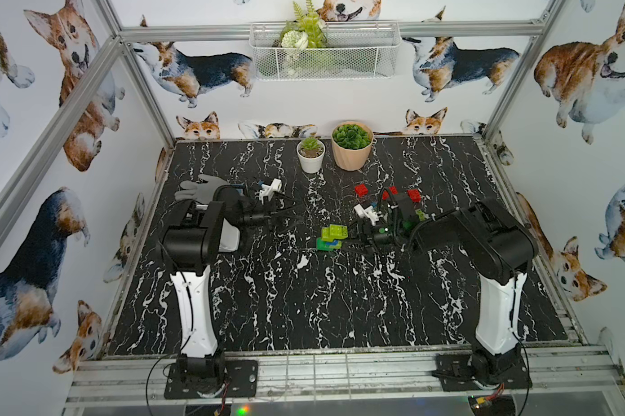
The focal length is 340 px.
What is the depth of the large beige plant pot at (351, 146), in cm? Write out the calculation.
Opposite edges: (330, 146), (372, 146)
True span ~ 13.1 cm
Apparent span = 372 - 330 = 42 px
Depth = focal length * true span / apparent span = 340 * 13.1 / 42 = 106.0 cm
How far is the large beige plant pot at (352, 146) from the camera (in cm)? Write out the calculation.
Opposite edges: (352, 120), (352, 172)
True span ~ 17.1 cm
Apparent span = 172 - 120 = 52 px
Depth = focal length * true span / apparent span = 340 * 17.1 / 52 = 111.8 cm
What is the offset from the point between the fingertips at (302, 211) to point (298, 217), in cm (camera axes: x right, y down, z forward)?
-1.2, 2.3, 4.1
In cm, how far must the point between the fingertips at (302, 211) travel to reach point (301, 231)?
11.5
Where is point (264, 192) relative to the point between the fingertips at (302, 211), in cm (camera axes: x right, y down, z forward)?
-10.5, -5.0, 1.9
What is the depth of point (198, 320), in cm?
61.6
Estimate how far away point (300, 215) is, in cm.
103.5
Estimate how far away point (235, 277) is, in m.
0.908
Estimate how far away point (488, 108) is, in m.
1.204
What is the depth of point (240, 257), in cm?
94.5
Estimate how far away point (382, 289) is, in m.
0.886
